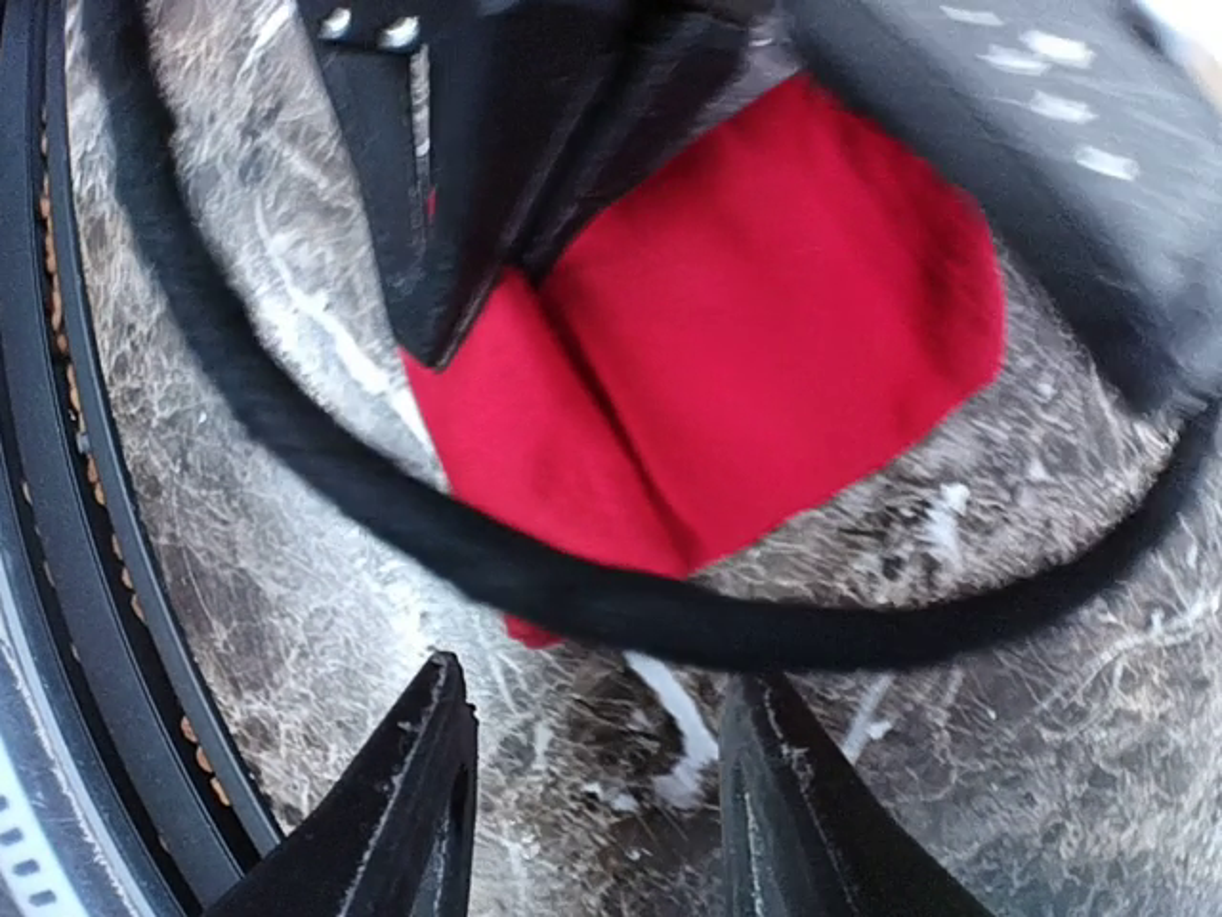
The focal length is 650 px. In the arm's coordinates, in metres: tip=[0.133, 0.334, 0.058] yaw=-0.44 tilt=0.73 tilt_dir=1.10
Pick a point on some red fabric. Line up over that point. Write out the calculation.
Red fabric: at (770, 319)
Spot straight below the gripper: (595, 639)
Error right in the image ≈ 0.037 m
Error up in the image ≈ 0.066 m
Image right, in the arm's axes = (cos(yaw), sin(yaw)) = (cos(-0.44), sin(-0.44)) = (0.905, -0.426)
Image up, in the arm's axes = (-sin(yaw), cos(yaw)) = (0.426, 0.905)
Move = error right × image right + error up × image up = 0.037 × (0.905, -0.426) + 0.066 × (0.426, 0.905) = (0.062, 0.044) m
Target = tip + move = (0.133, 0.334) + (0.062, 0.044) = (0.195, 0.378) m
Distance to move = √(0.062² + 0.044²) = 0.076 m
Lined up already (within 0.02 m)? 0.076 ≥ 0.02, so no
